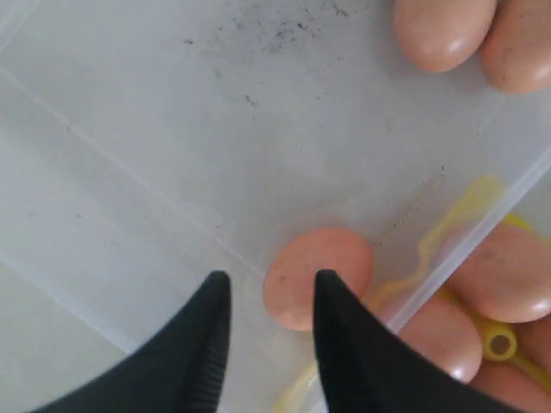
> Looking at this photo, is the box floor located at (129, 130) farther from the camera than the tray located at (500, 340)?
yep
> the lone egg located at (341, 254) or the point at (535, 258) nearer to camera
The point at (535, 258) is closest.
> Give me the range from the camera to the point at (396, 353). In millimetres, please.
I'd estimate 77 mm.
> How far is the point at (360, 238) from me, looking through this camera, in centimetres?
Depth: 21.9 cm.
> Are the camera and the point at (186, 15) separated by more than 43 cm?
nope
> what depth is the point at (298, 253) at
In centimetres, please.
Its depth is about 20.4 cm.
